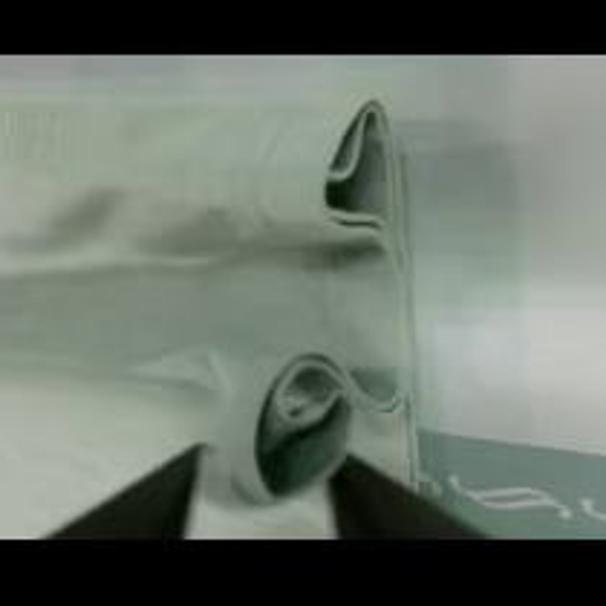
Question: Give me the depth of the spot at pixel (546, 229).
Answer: about 0.170 m

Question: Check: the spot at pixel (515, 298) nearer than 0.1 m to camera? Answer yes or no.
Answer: no

